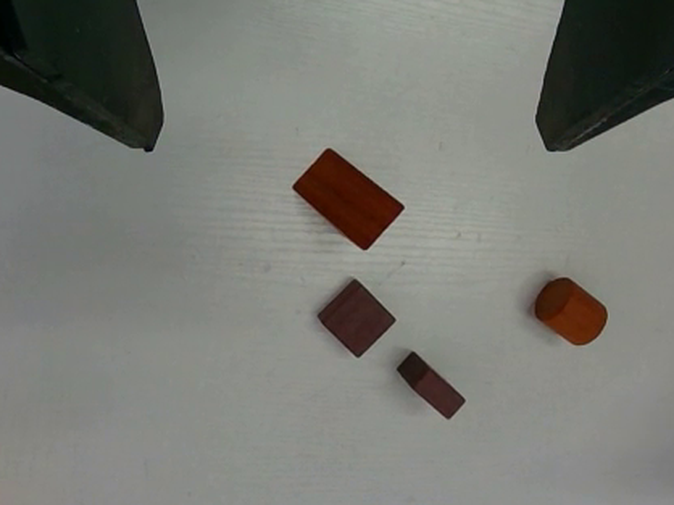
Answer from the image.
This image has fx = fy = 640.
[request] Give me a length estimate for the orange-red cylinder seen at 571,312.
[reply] 4.0cm.
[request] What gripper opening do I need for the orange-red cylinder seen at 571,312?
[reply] 2.8cm.
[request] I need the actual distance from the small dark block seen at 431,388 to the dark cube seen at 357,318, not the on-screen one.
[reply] 5.3cm.
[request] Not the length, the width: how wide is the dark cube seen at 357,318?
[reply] 3.1cm.
